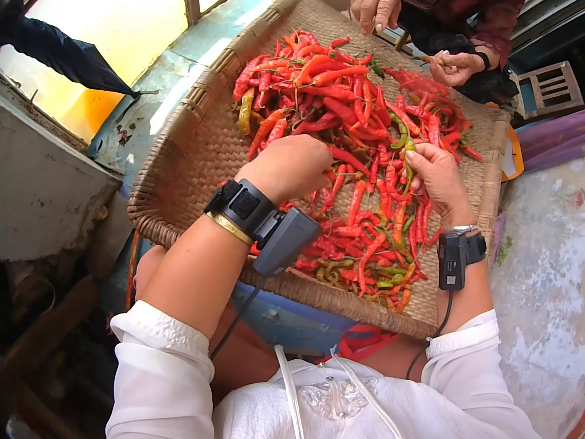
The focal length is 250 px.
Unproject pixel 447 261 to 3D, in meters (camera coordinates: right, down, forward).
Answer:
(0.173, 0.049, 0.241)

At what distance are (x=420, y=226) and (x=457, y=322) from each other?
22.8 cm

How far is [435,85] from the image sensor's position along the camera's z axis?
1.465 feet

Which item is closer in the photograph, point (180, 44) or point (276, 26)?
point (276, 26)

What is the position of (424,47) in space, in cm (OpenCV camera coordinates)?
(38.6, -53.4, 55.8)

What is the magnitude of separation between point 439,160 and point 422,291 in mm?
262

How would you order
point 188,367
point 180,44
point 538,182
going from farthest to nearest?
point 180,44
point 538,182
point 188,367

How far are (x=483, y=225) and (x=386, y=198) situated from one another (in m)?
0.21

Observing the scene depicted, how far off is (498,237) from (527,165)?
0.966ft

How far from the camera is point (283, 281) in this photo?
0.29m

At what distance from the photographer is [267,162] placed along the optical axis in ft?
0.78

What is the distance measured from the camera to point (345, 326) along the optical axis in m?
0.72

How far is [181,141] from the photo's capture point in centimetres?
28.7

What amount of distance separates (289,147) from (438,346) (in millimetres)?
315

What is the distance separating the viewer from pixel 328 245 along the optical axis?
1.296ft

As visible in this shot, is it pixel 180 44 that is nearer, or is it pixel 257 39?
pixel 257 39

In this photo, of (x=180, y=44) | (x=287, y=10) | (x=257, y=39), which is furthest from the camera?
(x=180, y=44)

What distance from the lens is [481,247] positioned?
0.823 feet

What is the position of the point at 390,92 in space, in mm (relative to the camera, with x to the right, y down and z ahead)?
(206, -277, 466)

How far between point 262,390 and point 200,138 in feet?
1.09

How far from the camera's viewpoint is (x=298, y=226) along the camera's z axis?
21.9 cm

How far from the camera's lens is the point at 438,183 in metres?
0.28
